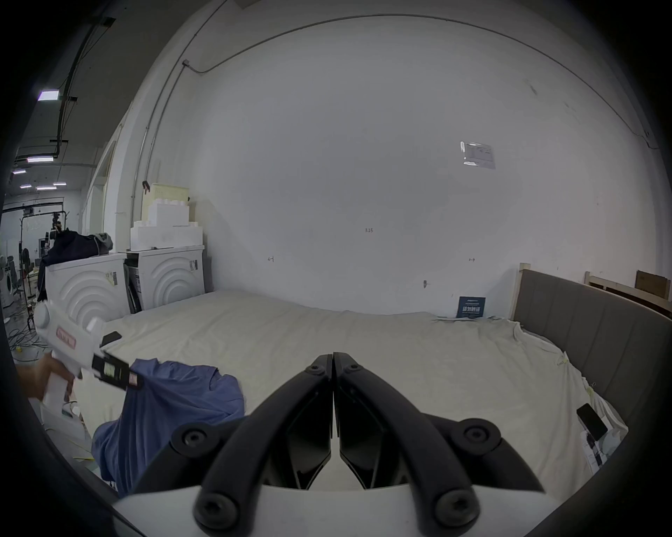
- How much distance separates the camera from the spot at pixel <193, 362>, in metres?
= 0.498
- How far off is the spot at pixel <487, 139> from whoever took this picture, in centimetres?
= 82.6
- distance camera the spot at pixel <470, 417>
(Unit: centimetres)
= 32.0
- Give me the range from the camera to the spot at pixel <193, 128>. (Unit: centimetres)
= 143.2
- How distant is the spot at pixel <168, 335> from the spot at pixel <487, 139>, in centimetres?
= 198.7
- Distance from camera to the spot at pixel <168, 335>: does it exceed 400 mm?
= yes
